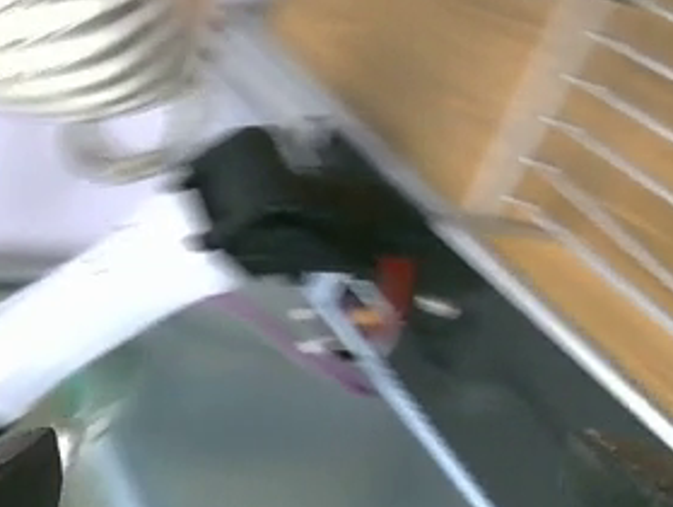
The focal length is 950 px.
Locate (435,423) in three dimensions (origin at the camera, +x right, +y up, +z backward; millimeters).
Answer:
(64, -116, -619)

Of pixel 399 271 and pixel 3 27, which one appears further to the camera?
pixel 399 271

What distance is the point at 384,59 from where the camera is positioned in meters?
0.696

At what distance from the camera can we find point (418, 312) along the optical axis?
64.0 cm

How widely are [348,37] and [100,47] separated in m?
0.464

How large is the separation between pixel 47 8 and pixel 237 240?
0.922 ft

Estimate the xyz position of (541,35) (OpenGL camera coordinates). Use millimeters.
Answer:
(123, 129, -579)

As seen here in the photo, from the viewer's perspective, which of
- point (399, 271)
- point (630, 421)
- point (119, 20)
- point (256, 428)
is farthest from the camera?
point (256, 428)

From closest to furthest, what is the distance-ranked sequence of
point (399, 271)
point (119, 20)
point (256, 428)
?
point (119, 20)
point (399, 271)
point (256, 428)

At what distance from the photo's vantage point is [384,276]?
644 mm

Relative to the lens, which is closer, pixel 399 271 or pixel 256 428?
pixel 399 271

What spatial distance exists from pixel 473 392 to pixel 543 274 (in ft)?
0.293

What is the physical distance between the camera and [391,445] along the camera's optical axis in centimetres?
65.1

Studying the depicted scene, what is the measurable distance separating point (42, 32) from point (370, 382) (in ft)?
1.430

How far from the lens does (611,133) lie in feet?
1.746

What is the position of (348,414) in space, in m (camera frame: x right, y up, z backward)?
(0.008, -0.123, -0.692)

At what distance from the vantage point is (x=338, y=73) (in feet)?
2.431

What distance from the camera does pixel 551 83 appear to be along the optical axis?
0.571m

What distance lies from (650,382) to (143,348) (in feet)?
1.959

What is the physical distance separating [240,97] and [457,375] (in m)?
0.369

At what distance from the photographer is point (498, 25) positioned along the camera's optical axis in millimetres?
609

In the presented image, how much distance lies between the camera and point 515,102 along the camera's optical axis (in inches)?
23.31

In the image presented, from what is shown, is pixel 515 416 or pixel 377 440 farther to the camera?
pixel 377 440
